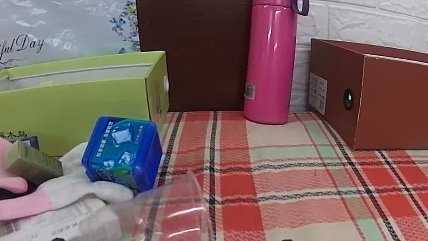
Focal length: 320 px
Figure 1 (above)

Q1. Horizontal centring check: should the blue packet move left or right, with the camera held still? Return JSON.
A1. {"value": "right"}

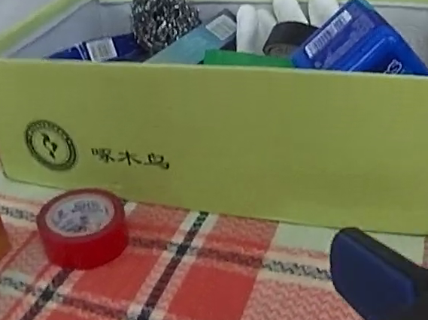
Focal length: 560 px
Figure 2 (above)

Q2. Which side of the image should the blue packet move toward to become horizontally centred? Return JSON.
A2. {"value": "left"}

